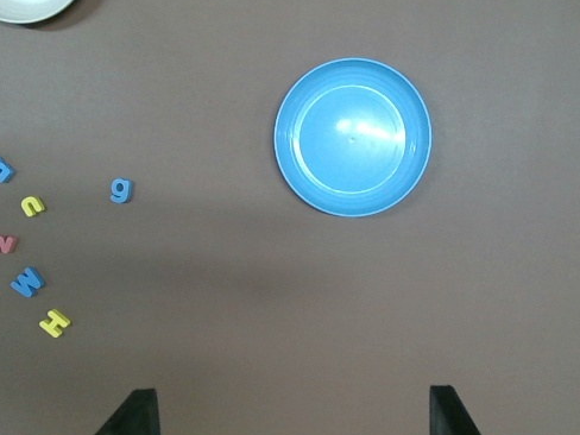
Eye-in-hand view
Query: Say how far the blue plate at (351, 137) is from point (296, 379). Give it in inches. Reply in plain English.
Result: Approximately 13.5 in.
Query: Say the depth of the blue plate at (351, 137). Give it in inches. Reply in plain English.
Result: 23.3 in, roughly.
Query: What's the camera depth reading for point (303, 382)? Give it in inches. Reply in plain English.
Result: It's roughly 25.3 in from the lens.
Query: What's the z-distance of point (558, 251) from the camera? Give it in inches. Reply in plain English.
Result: Approximately 23.0 in.
